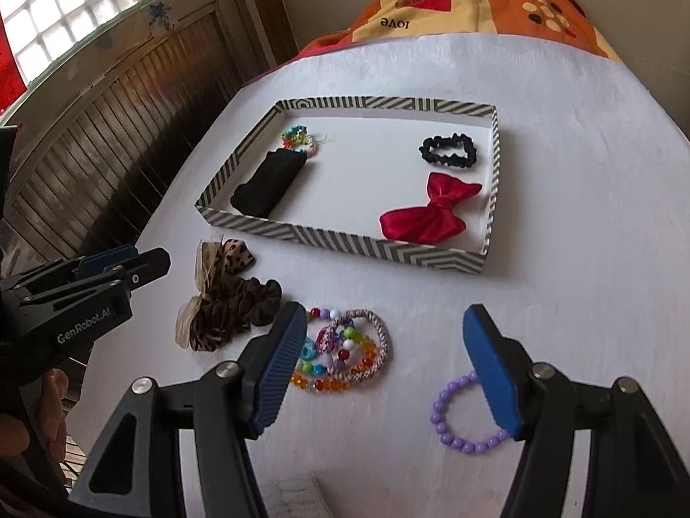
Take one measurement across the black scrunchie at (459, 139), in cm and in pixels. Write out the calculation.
Real span ≈ 6.7 cm
Edge pixels: (420, 147), (476, 152)
Span in the image = √((476 - 420)² + (152 - 147)²) = 56 px
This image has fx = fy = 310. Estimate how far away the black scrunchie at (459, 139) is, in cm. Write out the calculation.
Depth = focal length × real span / span in the image = 310 × 6.7 / 56 = 37.1 cm
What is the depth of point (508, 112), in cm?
39.3
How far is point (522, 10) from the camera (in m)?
0.445
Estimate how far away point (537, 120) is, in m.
0.379
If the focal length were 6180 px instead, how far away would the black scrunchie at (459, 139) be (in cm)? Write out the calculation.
Depth = focal length × real span / span in the image = 6180 × 6.7 / 56 = 739.4 cm
